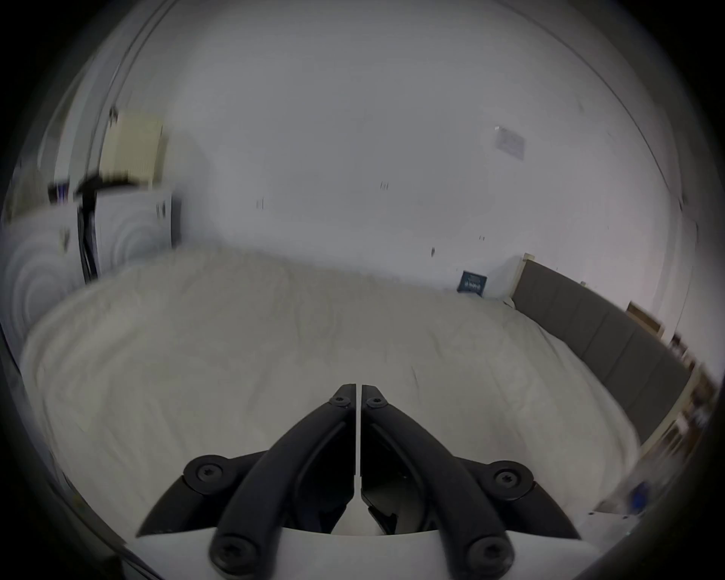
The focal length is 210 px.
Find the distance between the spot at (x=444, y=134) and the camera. 0.879 m.
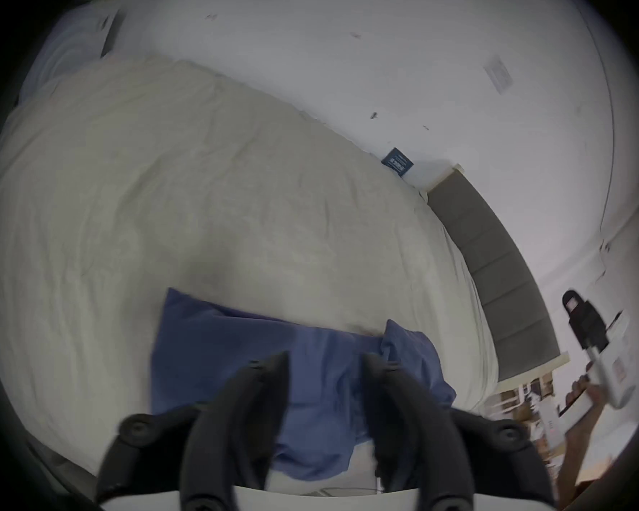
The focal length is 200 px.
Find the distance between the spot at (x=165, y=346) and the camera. 0.136 m.
